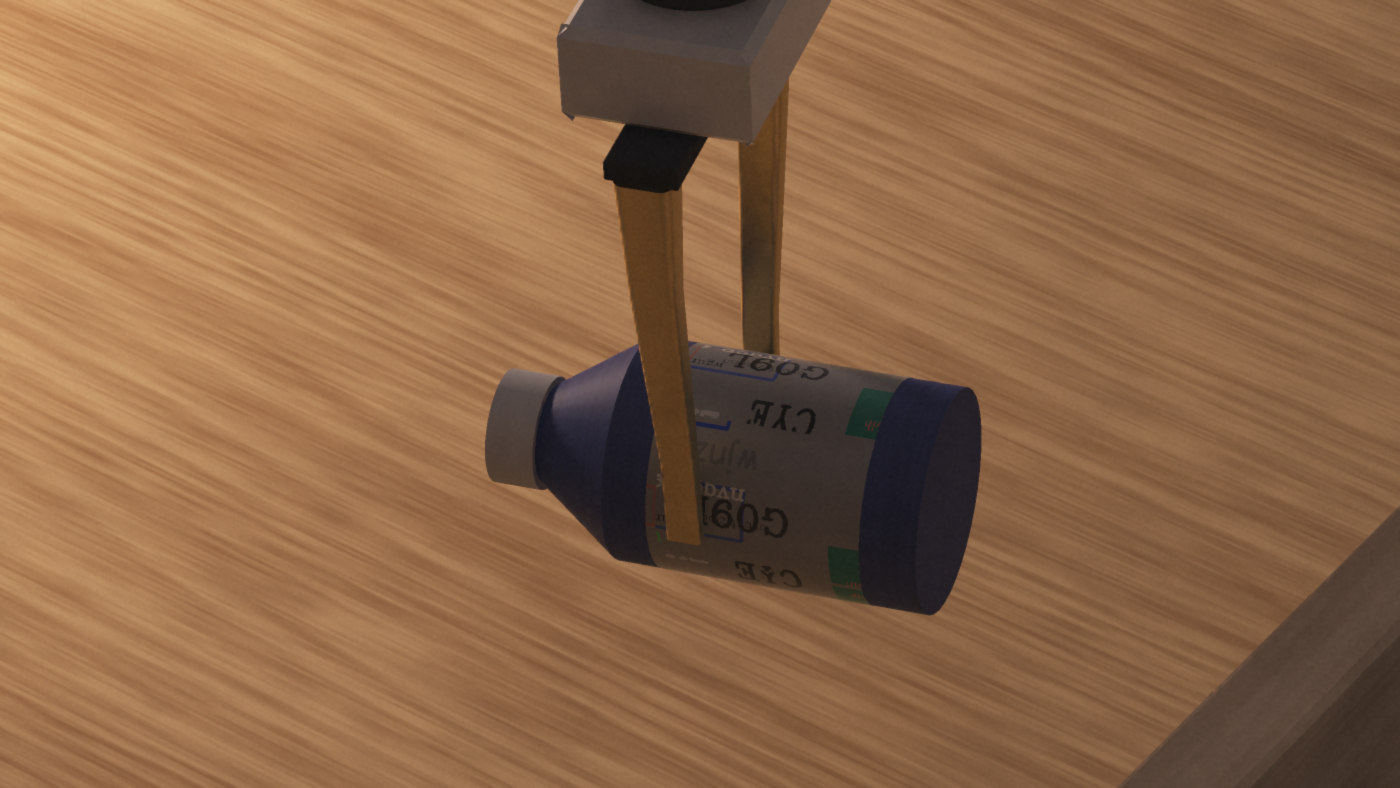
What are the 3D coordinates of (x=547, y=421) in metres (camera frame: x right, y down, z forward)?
(-0.039, 0.007, 1.548)

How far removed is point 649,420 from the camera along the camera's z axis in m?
1.526

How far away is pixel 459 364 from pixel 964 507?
0.602 metres

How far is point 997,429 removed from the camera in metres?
2.112

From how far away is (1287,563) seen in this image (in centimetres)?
205.7

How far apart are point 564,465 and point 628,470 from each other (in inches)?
0.88

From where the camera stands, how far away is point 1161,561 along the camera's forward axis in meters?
2.056

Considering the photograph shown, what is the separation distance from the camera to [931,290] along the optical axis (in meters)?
2.177

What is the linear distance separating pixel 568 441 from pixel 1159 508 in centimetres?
57.3

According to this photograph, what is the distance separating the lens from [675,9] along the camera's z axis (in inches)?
56.72

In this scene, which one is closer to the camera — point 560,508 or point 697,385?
point 697,385

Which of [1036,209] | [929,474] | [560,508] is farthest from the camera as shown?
[1036,209]

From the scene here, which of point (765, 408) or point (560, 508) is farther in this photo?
point (560, 508)

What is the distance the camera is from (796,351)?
7.036ft

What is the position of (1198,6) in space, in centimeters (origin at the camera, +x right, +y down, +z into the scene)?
(19.3, -15.0, 233.1)

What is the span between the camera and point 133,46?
7.496ft

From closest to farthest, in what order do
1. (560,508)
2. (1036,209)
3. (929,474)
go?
(929,474) → (560,508) → (1036,209)

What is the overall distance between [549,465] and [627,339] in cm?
60.1

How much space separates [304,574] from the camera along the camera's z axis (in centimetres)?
203.5

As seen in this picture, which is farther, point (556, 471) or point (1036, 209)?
point (1036, 209)

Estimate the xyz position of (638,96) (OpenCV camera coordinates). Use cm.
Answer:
(-1.5, -7.1, 144.1)

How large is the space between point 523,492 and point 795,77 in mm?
277
